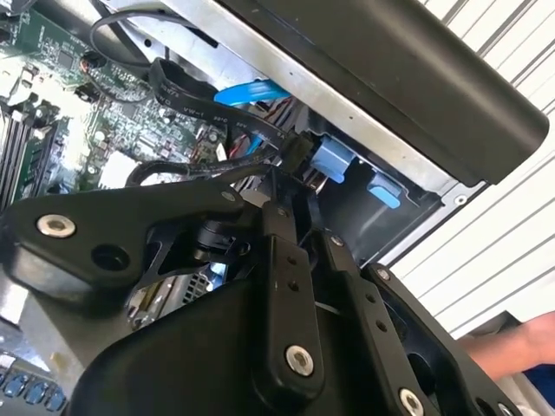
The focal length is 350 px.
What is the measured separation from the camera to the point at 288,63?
0.124 metres

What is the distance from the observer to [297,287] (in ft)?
0.287

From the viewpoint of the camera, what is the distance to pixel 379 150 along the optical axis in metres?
0.139

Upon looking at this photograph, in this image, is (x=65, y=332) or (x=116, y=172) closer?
(x=65, y=332)

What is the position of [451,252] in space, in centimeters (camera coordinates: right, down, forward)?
(18.7, 4.9, 36.4)

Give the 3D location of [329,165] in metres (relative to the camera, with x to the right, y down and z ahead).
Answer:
(0.024, -0.018, 0.154)

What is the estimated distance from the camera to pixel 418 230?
0.163m

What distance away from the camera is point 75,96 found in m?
0.294

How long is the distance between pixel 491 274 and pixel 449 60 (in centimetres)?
33.2

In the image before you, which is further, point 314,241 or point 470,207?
point 470,207

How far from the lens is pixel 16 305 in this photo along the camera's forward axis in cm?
6.9

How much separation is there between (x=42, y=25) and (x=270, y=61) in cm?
24.8

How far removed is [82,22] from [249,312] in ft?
0.970

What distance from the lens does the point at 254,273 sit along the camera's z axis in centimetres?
9.8

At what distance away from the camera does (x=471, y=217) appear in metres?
0.338

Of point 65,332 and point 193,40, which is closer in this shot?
point 65,332

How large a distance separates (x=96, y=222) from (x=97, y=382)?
0.036 m

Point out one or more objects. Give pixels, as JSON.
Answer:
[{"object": "black wire plug", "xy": [299, 152]}]
